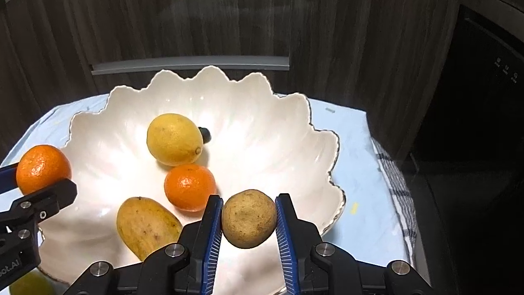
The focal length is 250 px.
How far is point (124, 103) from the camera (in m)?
0.29
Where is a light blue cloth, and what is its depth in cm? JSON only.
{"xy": [360, 181], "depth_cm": 23.9}
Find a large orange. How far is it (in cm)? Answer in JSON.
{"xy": [43, 169], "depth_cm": 12.7}
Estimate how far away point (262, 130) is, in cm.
27.3
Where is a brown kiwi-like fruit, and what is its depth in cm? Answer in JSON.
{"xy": [250, 218], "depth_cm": 10.2}
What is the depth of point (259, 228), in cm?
10.1
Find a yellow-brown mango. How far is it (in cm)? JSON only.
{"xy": [147, 225], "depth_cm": 17.8}
